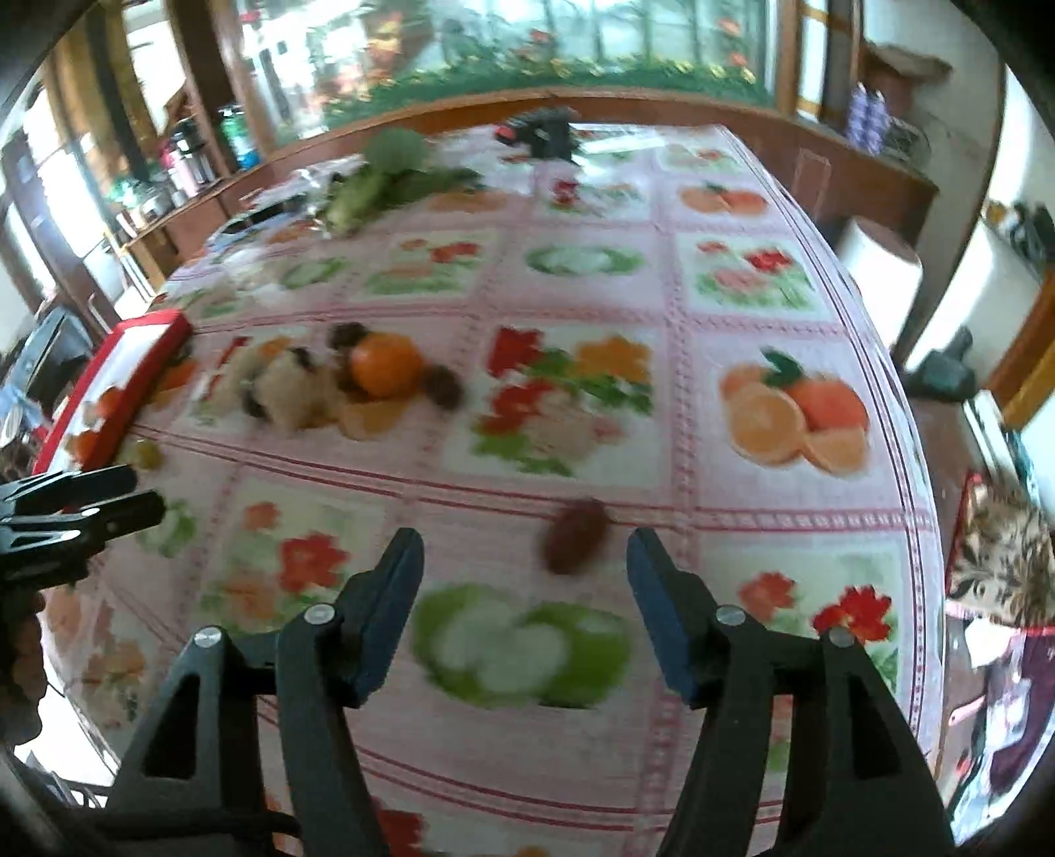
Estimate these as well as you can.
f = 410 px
1. Grasp planning: width of the dark brown fruit at (573, 540)? Tell me briefly.
0.022 meters
2. How far does the orange at (767, 424) sit from the dark brown fruit at (573, 540)? Tell me briefly.
They're about 0.107 meters apart.
3. From the camera, how far is the dark brown fruit at (573, 540)? Tell me briefly.
That's 0.156 meters.
